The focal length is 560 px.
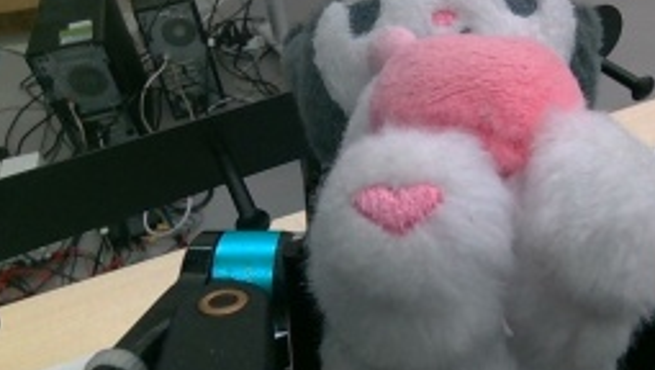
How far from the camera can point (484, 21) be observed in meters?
0.080

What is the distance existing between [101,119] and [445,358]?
4.926 ft

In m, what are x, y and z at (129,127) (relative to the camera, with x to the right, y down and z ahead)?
(-0.486, -0.144, 1.468)

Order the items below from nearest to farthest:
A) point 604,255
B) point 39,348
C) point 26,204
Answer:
1. point 604,255
2. point 26,204
3. point 39,348

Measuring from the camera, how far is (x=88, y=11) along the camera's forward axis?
1.443 m

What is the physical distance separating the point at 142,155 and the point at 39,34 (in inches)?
54.71

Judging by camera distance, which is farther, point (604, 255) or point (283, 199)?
point (283, 199)

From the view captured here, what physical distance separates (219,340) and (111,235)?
1.467 m

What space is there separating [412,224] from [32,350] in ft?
1.282

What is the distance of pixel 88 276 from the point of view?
1347mm

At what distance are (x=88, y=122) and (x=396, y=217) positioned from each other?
1509 mm

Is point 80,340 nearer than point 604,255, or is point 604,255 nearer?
point 604,255

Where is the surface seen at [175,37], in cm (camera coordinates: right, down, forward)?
(-39.2, -38.9, 153.2)

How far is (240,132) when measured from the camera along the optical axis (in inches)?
6.92

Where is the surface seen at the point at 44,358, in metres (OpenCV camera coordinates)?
(-0.176, 0.109, 0.376)

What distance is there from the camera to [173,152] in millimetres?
173

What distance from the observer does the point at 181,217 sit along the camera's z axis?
1.477 meters

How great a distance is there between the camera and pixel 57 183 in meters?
0.167

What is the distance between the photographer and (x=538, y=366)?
62 millimetres

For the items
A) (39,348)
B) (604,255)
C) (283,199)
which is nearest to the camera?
(604,255)

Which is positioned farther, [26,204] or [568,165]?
[26,204]

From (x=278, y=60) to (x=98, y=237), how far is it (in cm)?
79.1

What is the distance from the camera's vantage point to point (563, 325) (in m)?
0.059
